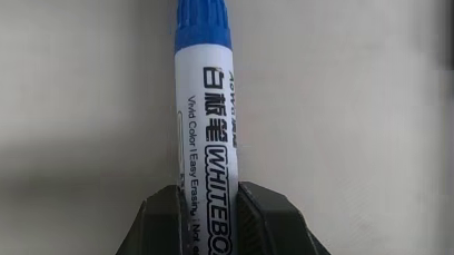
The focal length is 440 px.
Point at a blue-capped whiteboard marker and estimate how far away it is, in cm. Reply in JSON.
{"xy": [204, 170], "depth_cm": 9.3}
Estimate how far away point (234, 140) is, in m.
0.10
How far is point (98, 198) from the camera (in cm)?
10.5
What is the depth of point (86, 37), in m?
0.11
